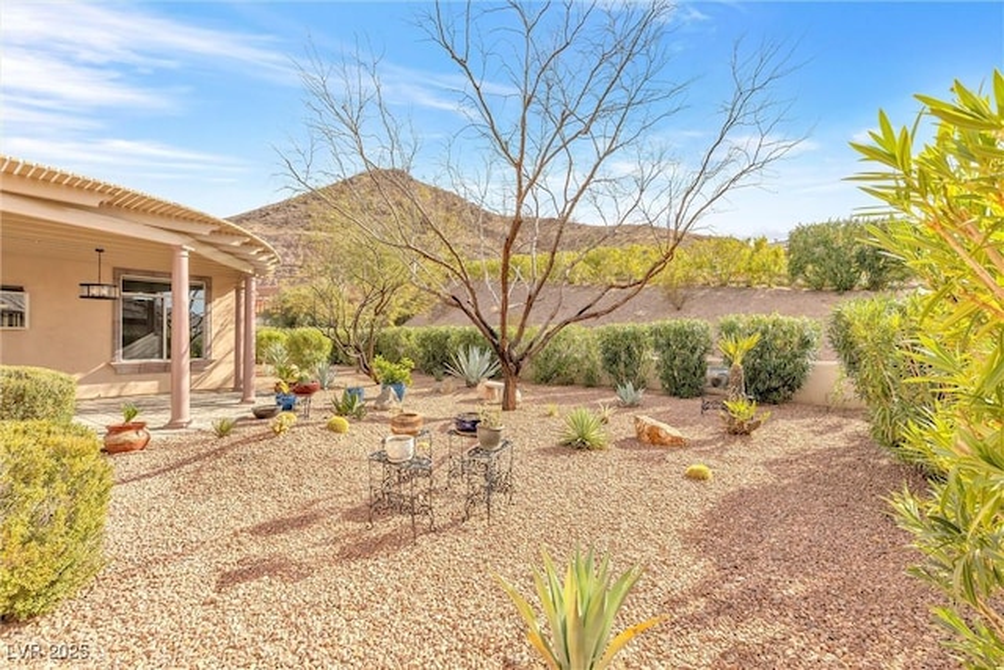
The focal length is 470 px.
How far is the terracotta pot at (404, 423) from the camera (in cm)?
548.0
